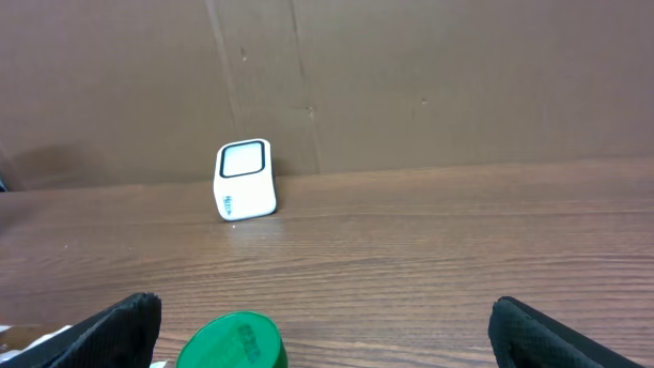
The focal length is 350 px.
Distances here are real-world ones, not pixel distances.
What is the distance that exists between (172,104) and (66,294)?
376mm

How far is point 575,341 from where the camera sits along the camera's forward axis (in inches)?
2.61

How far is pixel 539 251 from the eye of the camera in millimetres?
378

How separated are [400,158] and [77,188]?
0.722 meters

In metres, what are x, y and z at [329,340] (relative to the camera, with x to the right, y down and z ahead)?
(0.002, 0.141, 0.310)

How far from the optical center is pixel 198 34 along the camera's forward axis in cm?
59.6

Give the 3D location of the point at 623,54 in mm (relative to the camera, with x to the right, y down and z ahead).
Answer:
(424, -186, 493)

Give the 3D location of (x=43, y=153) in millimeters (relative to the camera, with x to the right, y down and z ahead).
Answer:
(-645, -69, 779)

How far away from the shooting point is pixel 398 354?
288 mm

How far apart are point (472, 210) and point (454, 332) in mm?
215

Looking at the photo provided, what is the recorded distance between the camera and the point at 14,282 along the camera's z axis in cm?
46.6

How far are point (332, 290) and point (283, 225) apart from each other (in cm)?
16.4

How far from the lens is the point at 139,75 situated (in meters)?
0.650

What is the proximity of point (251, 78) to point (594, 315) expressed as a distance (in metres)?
0.567

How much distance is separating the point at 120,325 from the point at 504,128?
1.998 ft

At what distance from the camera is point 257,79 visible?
0.611 metres

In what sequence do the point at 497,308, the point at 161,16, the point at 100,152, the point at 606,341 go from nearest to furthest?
the point at 497,308, the point at 606,341, the point at 161,16, the point at 100,152

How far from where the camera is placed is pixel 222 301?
37.7 cm

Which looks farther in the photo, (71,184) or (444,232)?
(71,184)

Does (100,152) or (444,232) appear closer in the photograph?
(444,232)

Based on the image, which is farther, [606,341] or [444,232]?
[444,232]

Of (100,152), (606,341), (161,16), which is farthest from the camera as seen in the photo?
(100,152)

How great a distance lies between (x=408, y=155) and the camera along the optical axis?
61.8 centimetres
